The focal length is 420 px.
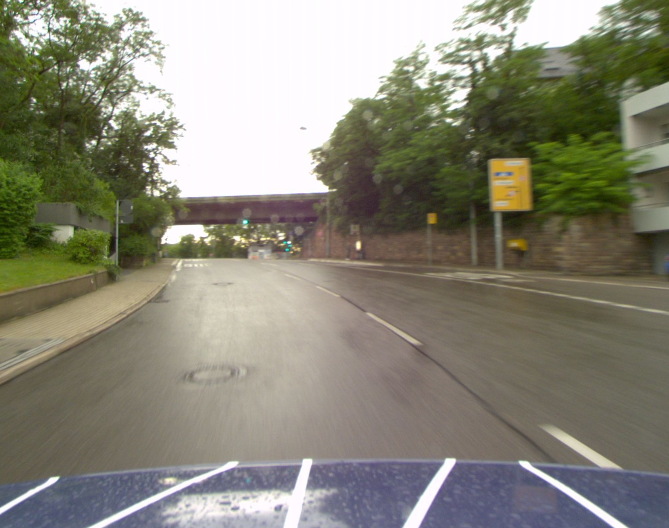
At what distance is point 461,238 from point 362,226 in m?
16.1

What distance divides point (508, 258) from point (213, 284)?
15.4 m

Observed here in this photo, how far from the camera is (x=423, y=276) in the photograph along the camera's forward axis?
2028 centimetres

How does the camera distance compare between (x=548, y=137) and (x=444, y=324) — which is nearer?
(x=444, y=324)

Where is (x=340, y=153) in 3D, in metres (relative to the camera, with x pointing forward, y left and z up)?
(33.15, -0.27, 8.78)

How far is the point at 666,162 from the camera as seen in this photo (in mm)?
19366

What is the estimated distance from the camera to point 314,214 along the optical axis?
61174 millimetres

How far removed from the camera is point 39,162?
24.6 meters

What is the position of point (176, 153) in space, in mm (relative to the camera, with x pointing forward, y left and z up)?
(42179, 16496, 11376)

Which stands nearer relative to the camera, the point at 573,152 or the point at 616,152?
the point at 616,152

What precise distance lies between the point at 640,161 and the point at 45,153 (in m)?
33.6

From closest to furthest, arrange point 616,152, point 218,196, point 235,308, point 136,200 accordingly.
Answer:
point 235,308 → point 616,152 → point 136,200 → point 218,196

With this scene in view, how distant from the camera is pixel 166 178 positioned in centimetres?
3762

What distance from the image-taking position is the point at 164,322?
9.44 meters

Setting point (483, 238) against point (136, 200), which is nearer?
point (483, 238)

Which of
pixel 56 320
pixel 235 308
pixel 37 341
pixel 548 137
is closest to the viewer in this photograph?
pixel 37 341

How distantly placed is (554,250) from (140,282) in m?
18.5

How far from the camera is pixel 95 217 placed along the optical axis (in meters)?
17.7

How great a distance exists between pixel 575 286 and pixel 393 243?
68.8ft

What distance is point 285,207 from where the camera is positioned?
202ft

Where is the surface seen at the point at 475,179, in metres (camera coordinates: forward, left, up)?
(27.23, -8.75, 5.34)

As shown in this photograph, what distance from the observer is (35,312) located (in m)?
8.75

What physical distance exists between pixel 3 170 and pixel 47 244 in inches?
133
